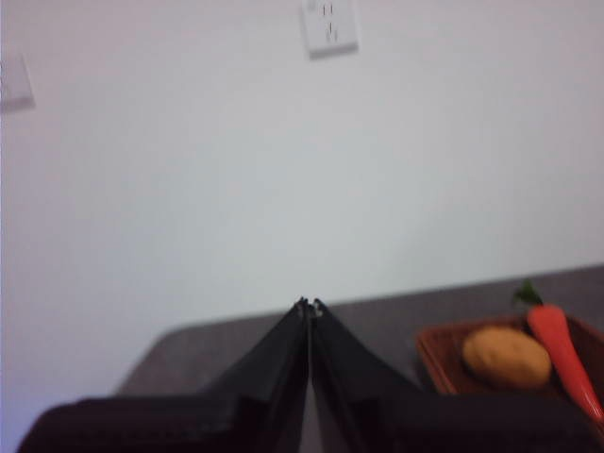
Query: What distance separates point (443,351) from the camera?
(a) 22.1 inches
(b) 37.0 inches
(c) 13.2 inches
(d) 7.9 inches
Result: (a) 22.1 inches
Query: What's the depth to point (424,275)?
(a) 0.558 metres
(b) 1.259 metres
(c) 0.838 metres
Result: (c) 0.838 metres
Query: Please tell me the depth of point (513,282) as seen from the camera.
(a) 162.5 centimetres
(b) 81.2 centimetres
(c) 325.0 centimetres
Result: (b) 81.2 centimetres
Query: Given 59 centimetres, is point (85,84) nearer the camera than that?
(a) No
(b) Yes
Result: (a) No
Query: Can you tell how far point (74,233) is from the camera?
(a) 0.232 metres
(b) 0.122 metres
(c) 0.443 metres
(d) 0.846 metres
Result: (d) 0.846 metres
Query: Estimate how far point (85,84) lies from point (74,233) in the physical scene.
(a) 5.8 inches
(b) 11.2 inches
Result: (b) 11.2 inches
